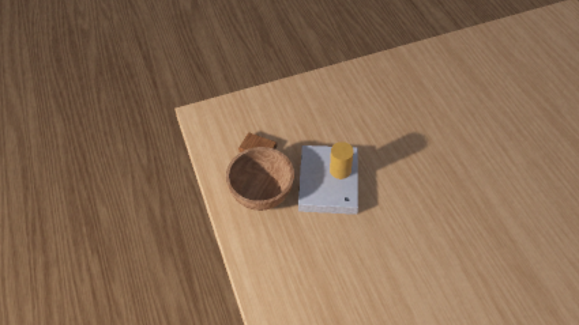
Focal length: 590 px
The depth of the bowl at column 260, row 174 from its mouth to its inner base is 4 centimetres.
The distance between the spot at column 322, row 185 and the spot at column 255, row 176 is 11 centimetres.
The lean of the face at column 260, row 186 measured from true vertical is 90°.
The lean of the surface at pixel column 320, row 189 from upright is 90°.
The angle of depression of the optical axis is 54°.
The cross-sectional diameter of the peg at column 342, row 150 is 3 centimetres.
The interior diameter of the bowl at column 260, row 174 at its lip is 9 centimetres.
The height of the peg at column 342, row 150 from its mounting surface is 5 centimetres.
